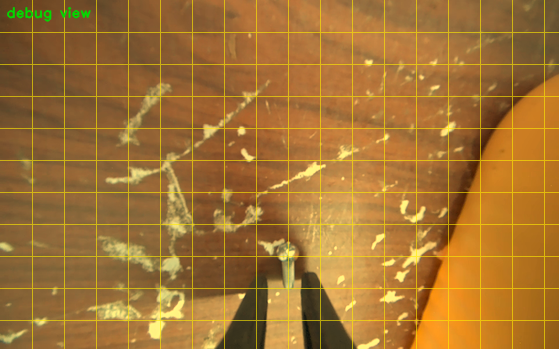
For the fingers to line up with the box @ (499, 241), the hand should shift 9 centimeters to the right.
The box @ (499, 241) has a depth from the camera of 8 centimeters.
